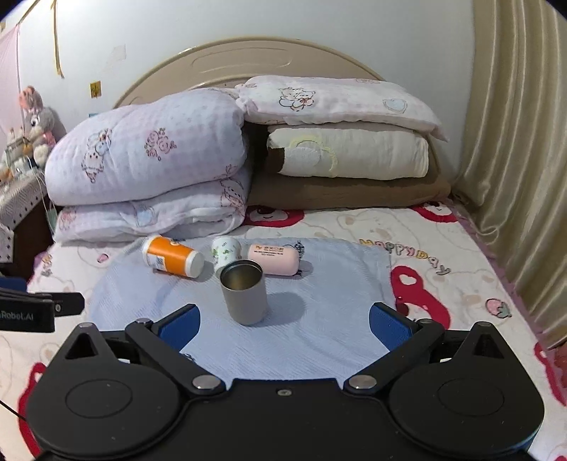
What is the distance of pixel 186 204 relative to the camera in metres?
0.652

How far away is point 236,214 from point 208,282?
0.706 ft

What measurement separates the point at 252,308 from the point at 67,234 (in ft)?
2.207

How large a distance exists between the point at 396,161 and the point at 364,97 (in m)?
0.210

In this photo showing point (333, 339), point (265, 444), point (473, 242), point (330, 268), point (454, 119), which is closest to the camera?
point (265, 444)

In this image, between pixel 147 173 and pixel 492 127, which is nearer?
pixel 147 173

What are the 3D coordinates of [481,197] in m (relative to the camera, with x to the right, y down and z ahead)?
(0.975, -0.240, 1.019)

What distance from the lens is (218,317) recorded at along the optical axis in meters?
0.493

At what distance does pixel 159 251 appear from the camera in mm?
549

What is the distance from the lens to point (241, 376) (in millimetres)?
398

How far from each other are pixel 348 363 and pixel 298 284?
205 millimetres

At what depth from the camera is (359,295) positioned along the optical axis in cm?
52.6

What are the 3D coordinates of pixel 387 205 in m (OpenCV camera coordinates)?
(0.332, -0.129, 0.791)

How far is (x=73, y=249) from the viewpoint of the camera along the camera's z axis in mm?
665

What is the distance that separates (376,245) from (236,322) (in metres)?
0.415

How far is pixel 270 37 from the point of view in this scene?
0.805 metres

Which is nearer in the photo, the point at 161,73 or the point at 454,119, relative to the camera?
the point at 161,73

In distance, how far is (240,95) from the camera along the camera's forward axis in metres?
0.668

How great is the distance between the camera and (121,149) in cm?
54.8

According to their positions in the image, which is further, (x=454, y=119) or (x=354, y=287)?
(x=454, y=119)

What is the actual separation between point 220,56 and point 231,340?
1.033 meters

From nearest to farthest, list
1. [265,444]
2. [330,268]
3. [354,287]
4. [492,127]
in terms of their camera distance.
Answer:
[265,444] → [354,287] → [330,268] → [492,127]

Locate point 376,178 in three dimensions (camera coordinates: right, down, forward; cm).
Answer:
(28.2, -20.5, 75.3)
